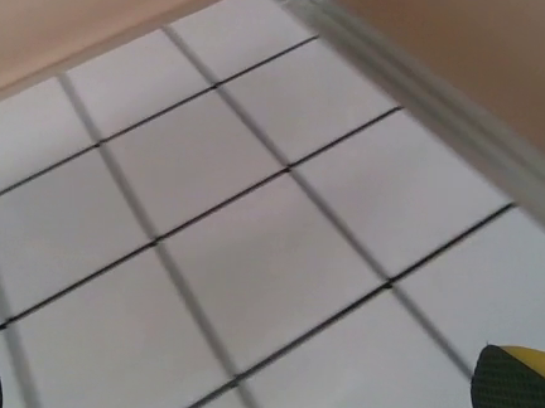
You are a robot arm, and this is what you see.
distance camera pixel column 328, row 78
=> I'd estimate 38.4 centimeters.
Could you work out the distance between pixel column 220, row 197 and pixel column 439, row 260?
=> ~13.9 centimeters
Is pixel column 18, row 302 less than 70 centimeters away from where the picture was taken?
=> Yes
